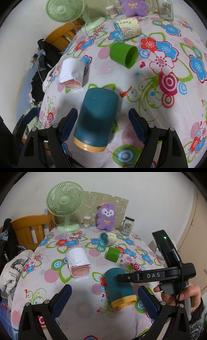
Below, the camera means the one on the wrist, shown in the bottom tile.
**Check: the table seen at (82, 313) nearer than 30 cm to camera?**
yes

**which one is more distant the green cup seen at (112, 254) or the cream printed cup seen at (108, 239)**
cream printed cup

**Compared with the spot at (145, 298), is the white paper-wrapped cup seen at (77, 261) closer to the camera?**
no

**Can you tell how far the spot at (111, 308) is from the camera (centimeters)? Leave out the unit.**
18.9

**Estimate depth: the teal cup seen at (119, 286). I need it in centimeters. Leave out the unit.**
18.2

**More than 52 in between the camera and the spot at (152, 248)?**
no

